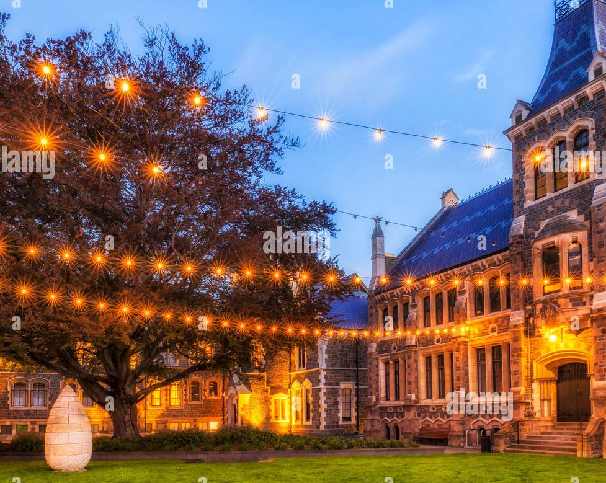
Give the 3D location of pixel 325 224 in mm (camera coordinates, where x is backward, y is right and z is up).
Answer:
(-23970, 801, 618)

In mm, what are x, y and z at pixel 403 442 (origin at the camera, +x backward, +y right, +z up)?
(-24820, 3791, -7580)

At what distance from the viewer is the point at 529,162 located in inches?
1064

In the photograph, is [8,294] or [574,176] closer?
[8,294]

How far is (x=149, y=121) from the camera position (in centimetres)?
2074

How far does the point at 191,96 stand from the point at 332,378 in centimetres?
2587

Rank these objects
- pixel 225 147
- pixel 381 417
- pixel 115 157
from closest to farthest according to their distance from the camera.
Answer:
pixel 115 157
pixel 225 147
pixel 381 417

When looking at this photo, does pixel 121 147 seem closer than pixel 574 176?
Yes

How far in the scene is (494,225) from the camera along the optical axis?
103 ft

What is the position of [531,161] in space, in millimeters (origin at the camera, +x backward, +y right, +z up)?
(-26895, 9154, 3189)

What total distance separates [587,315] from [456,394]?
9.05 m

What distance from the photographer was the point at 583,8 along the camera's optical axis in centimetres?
2814

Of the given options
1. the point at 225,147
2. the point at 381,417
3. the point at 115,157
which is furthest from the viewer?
the point at 381,417

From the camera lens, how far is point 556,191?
25.7m

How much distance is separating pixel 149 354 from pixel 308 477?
1102 cm

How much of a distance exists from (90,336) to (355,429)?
25050 millimetres

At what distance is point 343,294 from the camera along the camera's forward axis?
24.5 metres

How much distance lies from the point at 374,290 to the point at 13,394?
29.8 meters

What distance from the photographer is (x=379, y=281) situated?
38.9 m

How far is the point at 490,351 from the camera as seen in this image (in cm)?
2915

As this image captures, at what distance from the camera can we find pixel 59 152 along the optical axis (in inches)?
745

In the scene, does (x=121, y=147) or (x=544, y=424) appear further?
(x=544, y=424)

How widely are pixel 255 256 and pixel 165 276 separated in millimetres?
2868
